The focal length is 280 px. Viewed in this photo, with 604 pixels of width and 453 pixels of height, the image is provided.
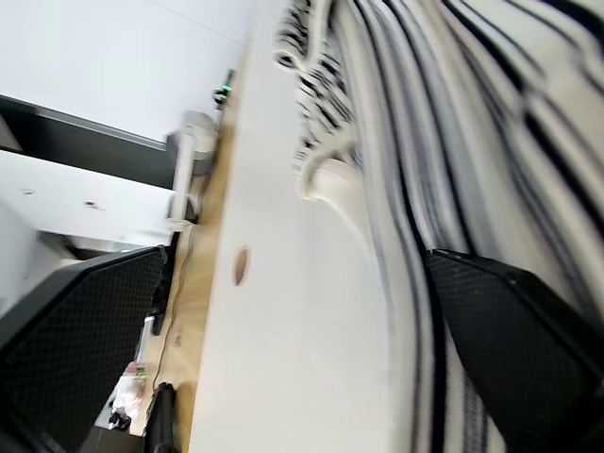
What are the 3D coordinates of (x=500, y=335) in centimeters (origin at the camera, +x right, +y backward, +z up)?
(4.6, -6.5, -2.2)

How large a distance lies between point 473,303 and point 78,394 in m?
0.09

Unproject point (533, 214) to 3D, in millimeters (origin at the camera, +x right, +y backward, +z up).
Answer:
(76, -94, 9)

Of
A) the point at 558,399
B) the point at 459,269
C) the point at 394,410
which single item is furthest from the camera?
the point at 394,410

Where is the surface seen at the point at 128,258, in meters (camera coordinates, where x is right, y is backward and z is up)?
(-0.048, -0.080, -0.005)

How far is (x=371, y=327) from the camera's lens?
0.13 m

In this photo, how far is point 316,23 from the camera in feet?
0.66

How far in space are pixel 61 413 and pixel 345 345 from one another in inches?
4.55

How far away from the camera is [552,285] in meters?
0.09

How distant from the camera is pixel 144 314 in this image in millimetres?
85

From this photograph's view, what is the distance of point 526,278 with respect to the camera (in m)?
0.06

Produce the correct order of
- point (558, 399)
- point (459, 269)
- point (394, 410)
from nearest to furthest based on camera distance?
point (558, 399) → point (459, 269) → point (394, 410)

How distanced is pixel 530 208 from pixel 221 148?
59.6 centimetres

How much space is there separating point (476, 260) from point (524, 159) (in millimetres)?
51

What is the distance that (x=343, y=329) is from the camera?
0.15 m

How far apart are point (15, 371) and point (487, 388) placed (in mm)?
99

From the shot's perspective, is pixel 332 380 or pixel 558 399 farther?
pixel 332 380

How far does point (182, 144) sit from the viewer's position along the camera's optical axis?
0.59 m

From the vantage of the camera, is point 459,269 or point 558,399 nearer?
point 558,399

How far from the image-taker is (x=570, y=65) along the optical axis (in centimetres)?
9.4

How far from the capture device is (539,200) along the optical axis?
3.68 inches

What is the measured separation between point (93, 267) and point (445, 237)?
0.11m

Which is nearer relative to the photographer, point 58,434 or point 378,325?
point 58,434
